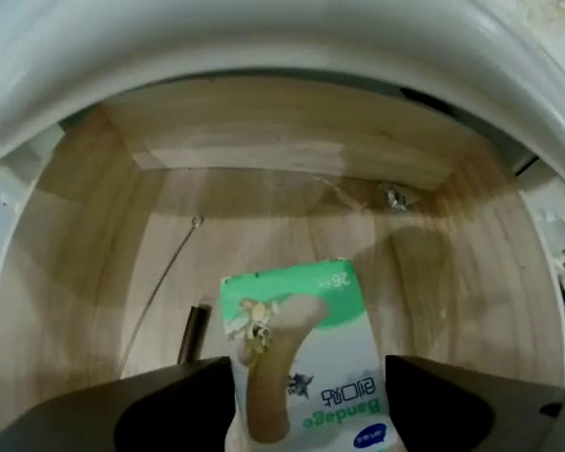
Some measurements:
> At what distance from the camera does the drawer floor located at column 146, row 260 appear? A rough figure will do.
0.18 meters.
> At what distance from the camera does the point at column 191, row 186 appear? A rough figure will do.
0.22 meters.
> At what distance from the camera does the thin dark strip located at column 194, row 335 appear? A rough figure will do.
0.14 meters.
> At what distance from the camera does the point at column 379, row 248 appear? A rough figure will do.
0.18 meters.
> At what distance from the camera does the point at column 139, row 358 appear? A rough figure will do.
0.13 meters.
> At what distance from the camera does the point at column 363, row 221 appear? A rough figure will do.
0.20 meters.
